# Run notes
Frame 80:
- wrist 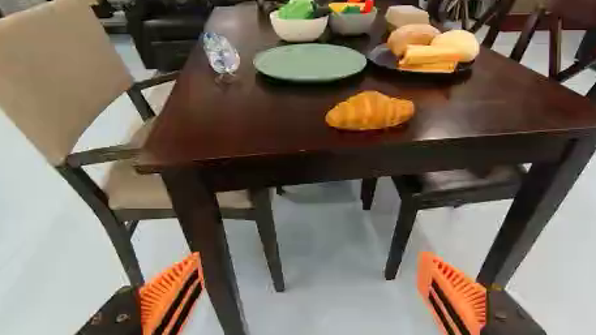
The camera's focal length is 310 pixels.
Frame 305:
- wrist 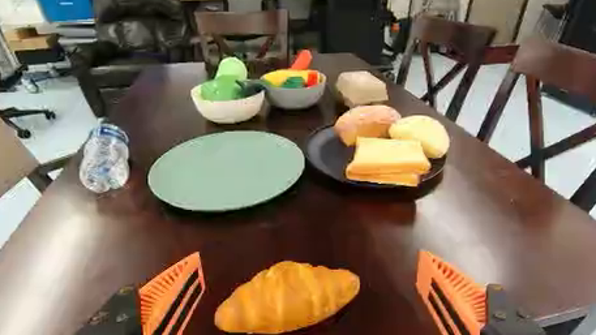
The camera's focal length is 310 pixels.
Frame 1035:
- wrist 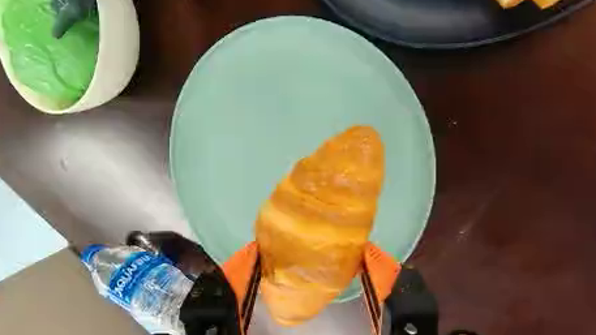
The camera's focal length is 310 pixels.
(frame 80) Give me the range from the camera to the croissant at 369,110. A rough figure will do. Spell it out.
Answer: forty-seven centimetres
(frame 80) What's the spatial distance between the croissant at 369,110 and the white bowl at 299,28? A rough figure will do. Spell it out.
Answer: fifty centimetres
